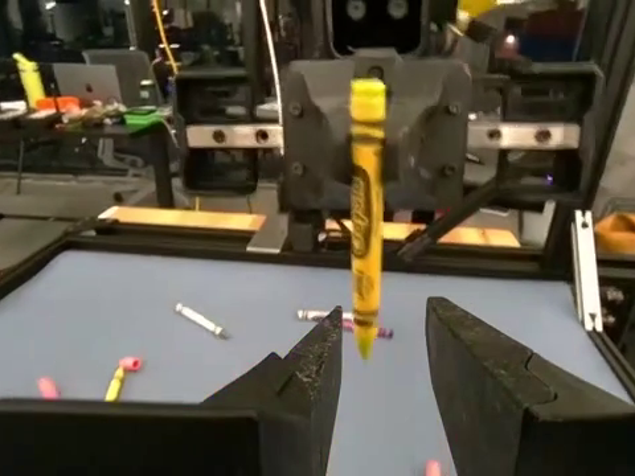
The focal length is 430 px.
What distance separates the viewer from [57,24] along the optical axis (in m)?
3.325

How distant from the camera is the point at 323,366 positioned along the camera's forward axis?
2.74 inches

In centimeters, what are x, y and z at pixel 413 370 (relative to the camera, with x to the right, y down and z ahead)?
(9.8, 13.6, 43.3)

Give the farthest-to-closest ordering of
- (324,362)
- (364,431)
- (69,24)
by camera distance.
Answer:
(69,24) → (364,431) → (324,362)

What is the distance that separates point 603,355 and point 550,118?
0.392 meters

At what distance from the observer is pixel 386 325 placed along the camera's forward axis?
0.498 metres

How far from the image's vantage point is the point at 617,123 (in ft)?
1.618

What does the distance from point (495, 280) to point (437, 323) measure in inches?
21.44

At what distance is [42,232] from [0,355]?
8.221 feet

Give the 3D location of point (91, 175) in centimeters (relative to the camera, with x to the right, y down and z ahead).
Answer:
(-176.3, -49.1, 341.3)

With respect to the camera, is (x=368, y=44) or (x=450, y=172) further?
(x=368, y=44)

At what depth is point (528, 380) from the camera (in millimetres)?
63

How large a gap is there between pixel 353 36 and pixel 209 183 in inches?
3.88

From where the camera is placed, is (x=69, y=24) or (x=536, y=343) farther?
(x=69, y=24)

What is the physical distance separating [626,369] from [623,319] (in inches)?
8.00

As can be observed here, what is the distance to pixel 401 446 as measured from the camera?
35.3 cm

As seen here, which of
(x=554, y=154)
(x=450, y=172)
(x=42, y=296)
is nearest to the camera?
(x=450, y=172)

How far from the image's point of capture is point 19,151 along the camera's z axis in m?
3.531

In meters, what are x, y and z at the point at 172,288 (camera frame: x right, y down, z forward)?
(-0.188, 0.067, 0.565)

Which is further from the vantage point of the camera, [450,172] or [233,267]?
[233,267]

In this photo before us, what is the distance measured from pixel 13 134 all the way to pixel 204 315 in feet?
6.000

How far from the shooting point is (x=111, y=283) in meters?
0.577

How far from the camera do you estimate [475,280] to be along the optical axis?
0.586 meters
